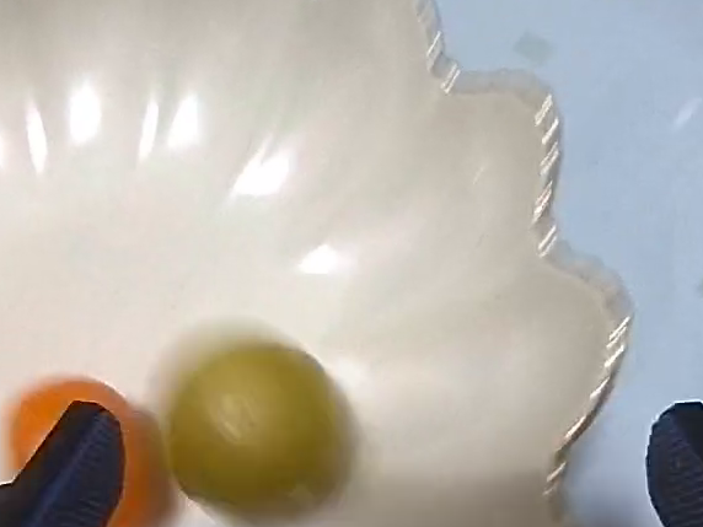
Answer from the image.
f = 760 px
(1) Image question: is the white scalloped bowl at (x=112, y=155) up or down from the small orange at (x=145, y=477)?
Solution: up
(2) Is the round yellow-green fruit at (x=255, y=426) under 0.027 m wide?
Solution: no
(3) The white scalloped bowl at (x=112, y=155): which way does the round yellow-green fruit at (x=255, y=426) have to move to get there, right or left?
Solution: left
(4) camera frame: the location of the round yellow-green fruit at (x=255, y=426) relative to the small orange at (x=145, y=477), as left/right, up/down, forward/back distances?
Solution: right by 0.032 m, then up by 0.019 m, then back by 0.010 m
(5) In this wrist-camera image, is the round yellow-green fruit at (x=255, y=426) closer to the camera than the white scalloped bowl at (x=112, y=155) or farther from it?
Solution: closer
